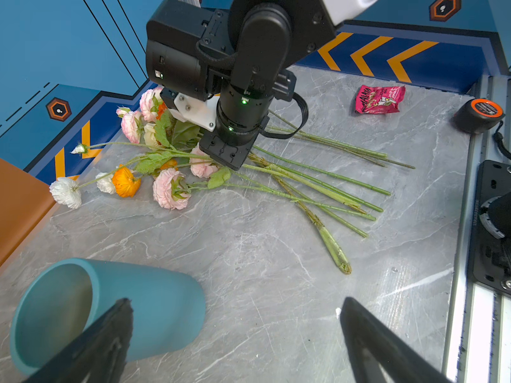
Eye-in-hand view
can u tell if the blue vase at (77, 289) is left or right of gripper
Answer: left
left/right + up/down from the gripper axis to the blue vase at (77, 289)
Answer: left: 143 millimeters, down: 77 millimeters
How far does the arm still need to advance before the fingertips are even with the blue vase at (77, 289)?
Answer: 76 millimeters
